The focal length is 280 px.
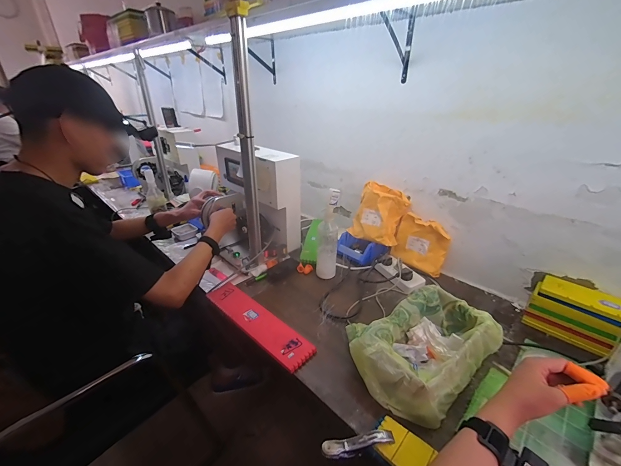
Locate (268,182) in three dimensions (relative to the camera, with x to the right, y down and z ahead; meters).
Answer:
(-0.127, -0.155, 0.862)

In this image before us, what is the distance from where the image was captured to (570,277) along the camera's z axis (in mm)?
682

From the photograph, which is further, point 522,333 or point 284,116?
point 284,116

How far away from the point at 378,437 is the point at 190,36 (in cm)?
130.4

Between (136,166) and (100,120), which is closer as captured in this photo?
(100,120)

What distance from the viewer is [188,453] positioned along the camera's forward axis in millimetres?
1076

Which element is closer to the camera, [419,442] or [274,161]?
[419,442]

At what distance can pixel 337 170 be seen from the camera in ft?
3.630

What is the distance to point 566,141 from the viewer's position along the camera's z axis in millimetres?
617

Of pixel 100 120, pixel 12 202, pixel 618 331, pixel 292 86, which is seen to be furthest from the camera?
pixel 292 86

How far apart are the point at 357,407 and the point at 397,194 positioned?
643 millimetres

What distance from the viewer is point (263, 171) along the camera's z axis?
856 mm

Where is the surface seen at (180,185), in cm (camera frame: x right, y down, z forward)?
(-69.0, -25.0, 149.8)

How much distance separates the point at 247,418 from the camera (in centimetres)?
103.6

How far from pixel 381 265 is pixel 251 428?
2.508 feet

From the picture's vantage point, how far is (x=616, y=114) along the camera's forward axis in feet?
1.807

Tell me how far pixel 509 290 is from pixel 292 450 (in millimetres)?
928

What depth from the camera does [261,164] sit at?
2.774 ft

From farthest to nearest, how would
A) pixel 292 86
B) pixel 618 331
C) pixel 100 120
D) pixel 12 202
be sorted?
pixel 292 86
pixel 12 202
pixel 100 120
pixel 618 331

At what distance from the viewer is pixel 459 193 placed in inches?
31.71

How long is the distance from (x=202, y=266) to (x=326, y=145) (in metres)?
0.658

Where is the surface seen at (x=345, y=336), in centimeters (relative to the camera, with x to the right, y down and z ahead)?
(8.3, 24.7, 67.0)

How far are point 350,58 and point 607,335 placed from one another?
1.001 meters
